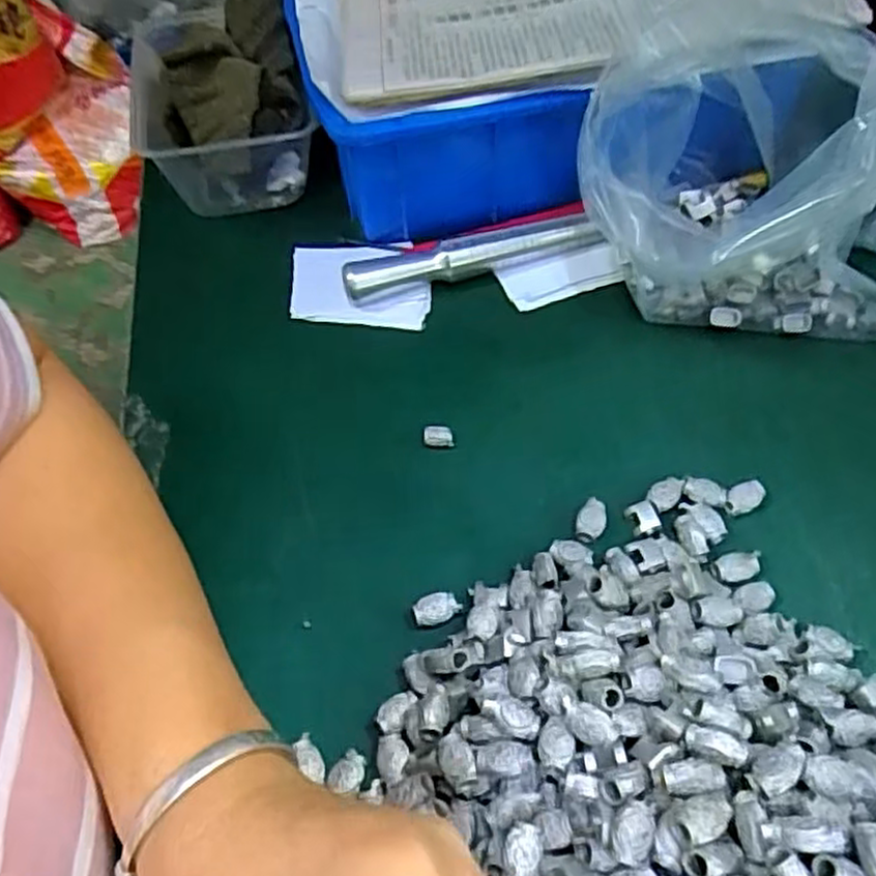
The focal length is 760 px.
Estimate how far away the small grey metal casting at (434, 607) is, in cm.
32.7
